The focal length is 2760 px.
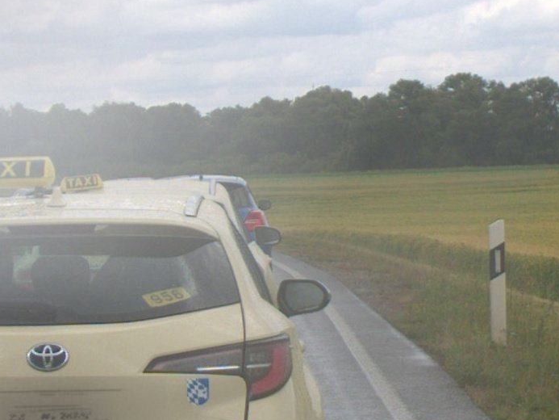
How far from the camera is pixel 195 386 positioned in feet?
27.7

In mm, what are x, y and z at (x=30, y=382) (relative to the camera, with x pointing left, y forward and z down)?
(755, 8349, 517)

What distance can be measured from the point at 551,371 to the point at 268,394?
10771 mm

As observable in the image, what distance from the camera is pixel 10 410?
8.37m

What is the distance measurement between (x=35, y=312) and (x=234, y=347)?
0.96 metres

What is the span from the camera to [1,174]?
9.68 metres

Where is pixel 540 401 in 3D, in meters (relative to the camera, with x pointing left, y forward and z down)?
(-1.61, 17.15, 1.17)

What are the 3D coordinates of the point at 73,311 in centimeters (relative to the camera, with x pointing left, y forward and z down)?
(68, 915, 33)

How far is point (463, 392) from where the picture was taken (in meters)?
18.7

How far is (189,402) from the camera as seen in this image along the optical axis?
8397 mm

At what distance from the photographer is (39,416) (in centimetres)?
838

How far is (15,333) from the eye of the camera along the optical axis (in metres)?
8.59

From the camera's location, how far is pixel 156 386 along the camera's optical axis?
8.38 m

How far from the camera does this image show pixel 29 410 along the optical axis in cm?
837
